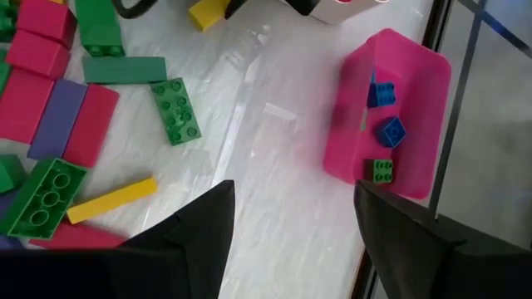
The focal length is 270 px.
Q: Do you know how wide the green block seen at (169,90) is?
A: 3 cm.
